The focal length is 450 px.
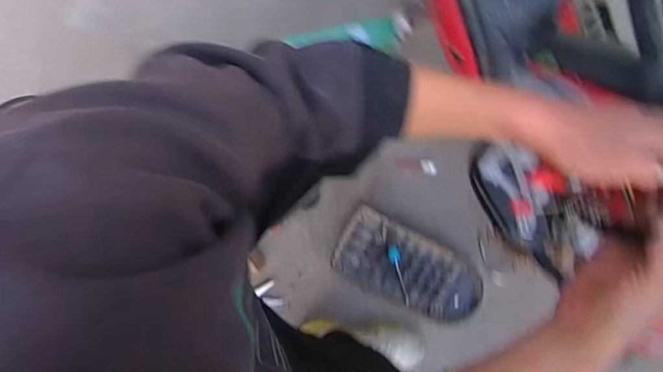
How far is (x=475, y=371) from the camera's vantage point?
42.4cm

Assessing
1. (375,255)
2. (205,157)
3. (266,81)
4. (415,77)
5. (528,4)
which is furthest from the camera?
(375,255)

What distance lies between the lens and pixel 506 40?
63.4 centimetres

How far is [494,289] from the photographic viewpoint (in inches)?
38.87

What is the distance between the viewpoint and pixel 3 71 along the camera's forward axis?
967 millimetres

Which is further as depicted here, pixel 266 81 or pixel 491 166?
pixel 491 166

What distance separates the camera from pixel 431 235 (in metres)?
1.003

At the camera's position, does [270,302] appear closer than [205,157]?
No

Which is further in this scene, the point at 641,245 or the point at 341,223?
the point at 341,223

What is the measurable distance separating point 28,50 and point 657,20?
112.7cm

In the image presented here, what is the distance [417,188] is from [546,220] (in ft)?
1.138

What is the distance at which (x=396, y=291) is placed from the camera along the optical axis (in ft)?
3.098

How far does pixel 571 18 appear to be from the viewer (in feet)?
1.784

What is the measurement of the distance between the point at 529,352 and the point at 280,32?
815mm

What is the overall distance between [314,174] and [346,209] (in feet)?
1.473

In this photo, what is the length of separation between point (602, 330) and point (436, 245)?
56.6cm

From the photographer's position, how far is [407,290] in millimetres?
945

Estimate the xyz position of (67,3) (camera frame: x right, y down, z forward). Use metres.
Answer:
(-0.579, -0.400, 0.975)

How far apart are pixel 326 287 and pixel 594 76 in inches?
25.68

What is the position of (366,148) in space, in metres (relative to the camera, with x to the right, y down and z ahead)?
(0.043, -0.047, 0.557)

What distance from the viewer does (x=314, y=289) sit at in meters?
0.980

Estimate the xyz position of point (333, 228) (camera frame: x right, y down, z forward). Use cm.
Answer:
(0.5, 9.3, 97.9)

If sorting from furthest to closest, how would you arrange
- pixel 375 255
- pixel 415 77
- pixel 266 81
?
pixel 375 255 → pixel 415 77 → pixel 266 81
